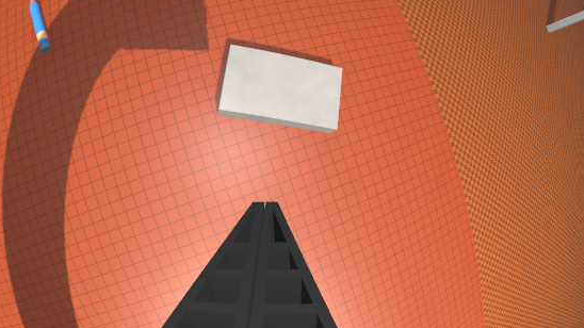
Input: What depth would a depth sensor at the camera report for the box located at (280, 89)?
A. 15.8 cm
B. 23.6 cm
C. 35.0 cm
D. 52.1 cm
Output: C. 35.0 cm
Input: Is the spot at pixel (458, 187) or the marker located at (38, 26) the nearer one?
A. the marker located at (38, 26)
B. the spot at pixel (458, 187)
Output: A. the marker located at (38, 26)
Input: distance camera the spot at pixel (280, 127)
A. 180.6 cm
B. 38.0 cm
C. 82.8 cm
D. 393.7 cm
Output: B. 38.0 cm
Input: Can you tell how far the spot at pixel (522, 65) is from the camera?
A. 249.1 cm
B. 421.7 cm
C. 147.1 cm
Output: C. 147.1 cm
Input: Tell me by how much the spot at pixel (480, 305) is farther from the camera than the spot at pixel (331, 152).
A. 6.5 cm
B. 3.0 cm
C. 1.4 cm
Output: A. 6.5 cm
